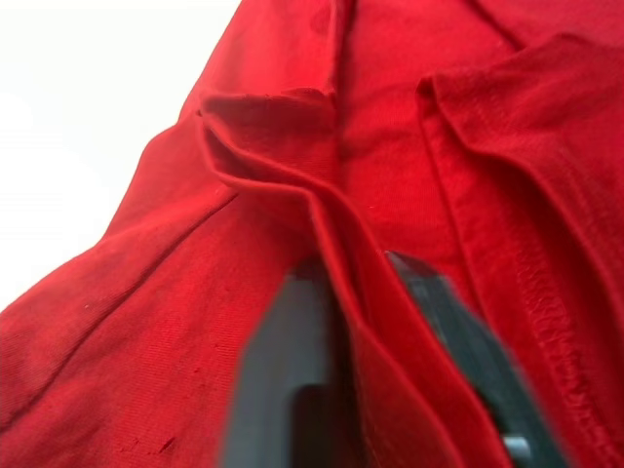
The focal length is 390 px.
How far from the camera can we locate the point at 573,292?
0.080 m

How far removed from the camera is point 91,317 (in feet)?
0.323

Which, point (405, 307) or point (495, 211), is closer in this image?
point (405, 307)

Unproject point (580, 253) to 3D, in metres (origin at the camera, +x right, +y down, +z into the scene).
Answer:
(0.059, 0.004, 0.083)

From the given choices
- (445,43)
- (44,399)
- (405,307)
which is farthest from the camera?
(445,43)

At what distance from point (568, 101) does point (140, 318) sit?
5.32 inches

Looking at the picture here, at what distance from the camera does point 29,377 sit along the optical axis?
0.303 ft

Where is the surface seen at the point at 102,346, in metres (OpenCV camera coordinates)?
(-0.052, 0.029, 0.097)

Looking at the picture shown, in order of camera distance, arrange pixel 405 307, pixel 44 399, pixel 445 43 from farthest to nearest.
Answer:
1. pixel 445 43
2. pixel 44 399
3. pixel 405 307

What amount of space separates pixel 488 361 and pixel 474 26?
0.455ft

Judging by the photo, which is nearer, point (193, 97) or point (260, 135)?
point (260, 135)

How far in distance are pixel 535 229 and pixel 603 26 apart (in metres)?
0.085

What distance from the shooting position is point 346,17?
17.1 centimetres

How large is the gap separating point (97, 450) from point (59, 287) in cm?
4.5

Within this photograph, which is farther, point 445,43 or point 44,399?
point 445,43

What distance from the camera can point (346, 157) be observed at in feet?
0.387

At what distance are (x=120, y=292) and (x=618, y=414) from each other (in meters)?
0.113

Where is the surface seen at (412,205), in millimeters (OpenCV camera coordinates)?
(28, -8, 106)

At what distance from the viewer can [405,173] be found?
0.113 metres

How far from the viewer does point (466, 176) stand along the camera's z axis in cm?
10.7

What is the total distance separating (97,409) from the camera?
0.300ft

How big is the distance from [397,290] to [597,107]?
88 mm

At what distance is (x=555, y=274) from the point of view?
84 mm
